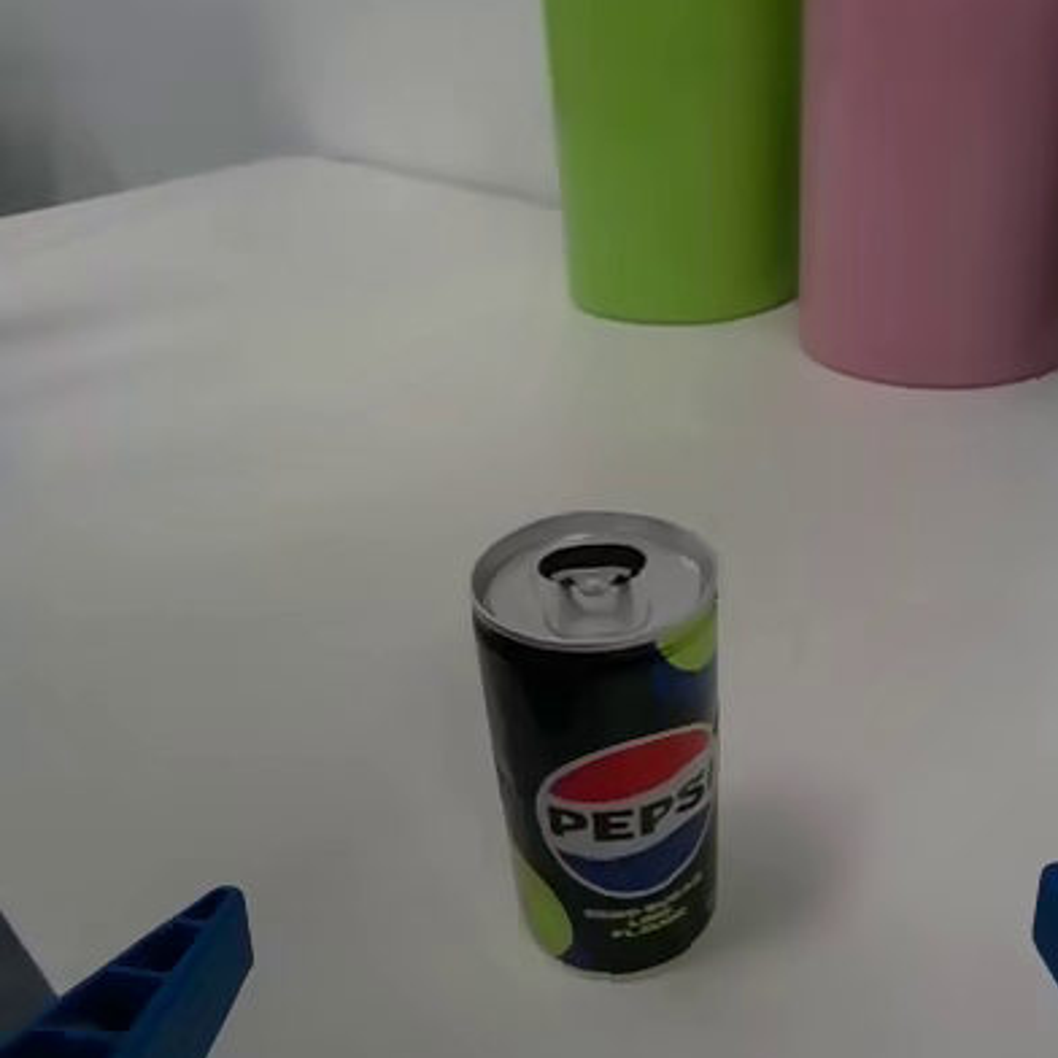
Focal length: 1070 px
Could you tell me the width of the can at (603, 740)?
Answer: 5.0 centimeters
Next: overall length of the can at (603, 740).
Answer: 11.1 centimeters
